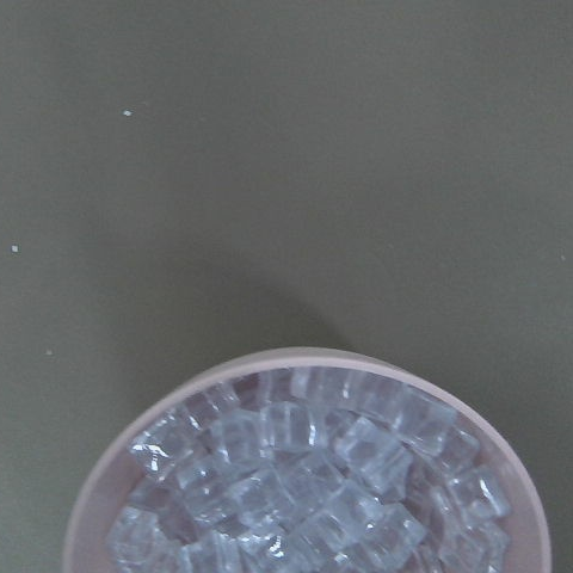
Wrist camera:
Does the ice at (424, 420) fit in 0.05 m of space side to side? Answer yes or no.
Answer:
yes
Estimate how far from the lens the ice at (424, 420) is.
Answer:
0.244 m.
